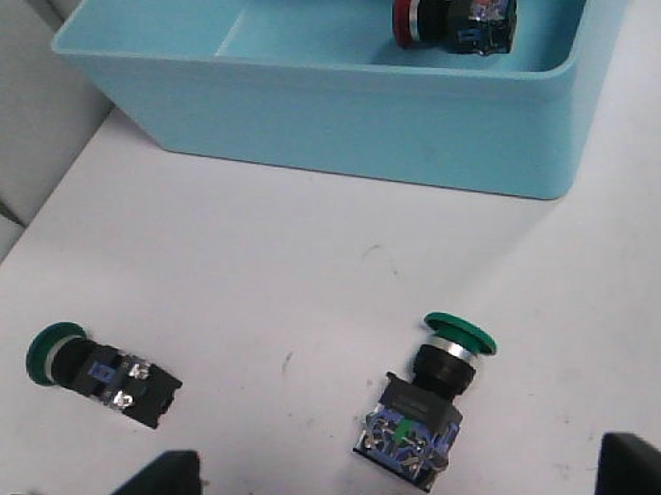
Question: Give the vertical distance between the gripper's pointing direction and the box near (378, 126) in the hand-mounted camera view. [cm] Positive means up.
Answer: +3.2

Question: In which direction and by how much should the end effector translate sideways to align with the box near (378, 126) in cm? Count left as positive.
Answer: +1.6

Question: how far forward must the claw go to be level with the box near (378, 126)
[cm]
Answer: 24.0

